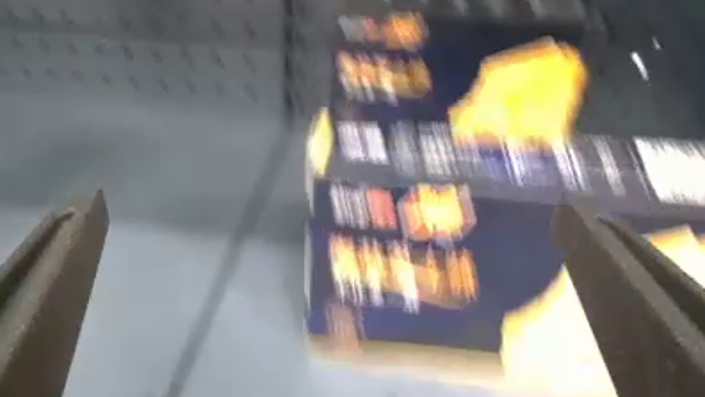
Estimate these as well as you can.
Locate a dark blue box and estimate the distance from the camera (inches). x=508, y=212, 9.0 inches
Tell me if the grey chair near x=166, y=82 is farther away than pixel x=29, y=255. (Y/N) I'd need a view that shows the grey chair, and this one doesn't.
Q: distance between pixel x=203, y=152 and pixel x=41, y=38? 6.8 inches.
